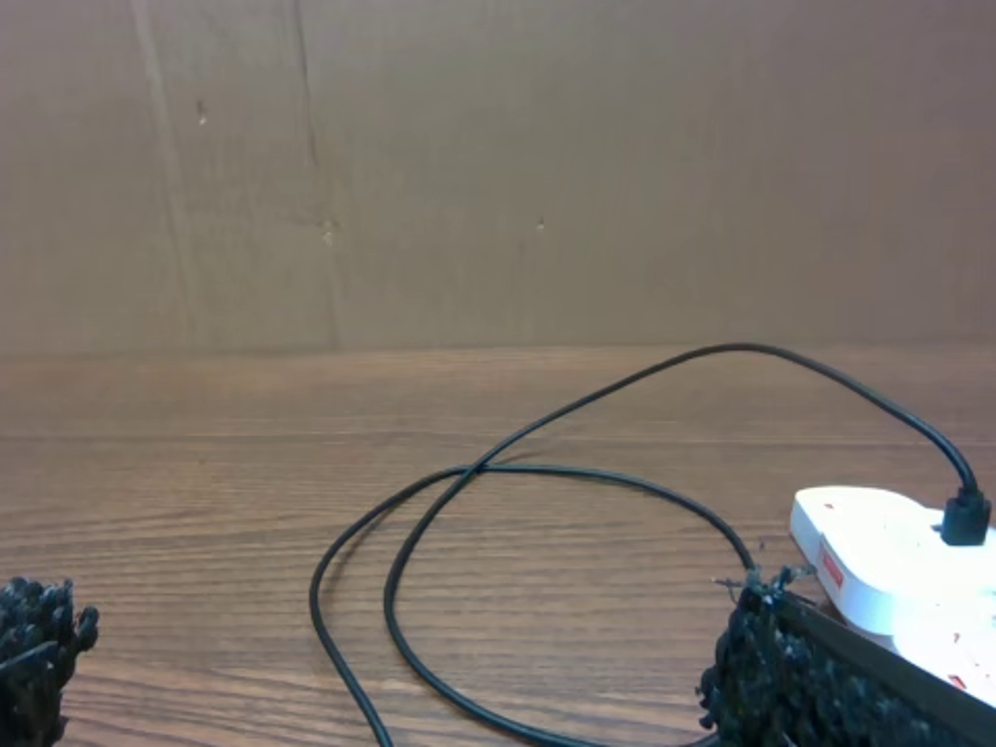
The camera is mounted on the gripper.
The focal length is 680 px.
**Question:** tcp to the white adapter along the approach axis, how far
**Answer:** Approximately 13.2 centimetres.

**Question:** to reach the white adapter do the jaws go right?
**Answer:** Yep.

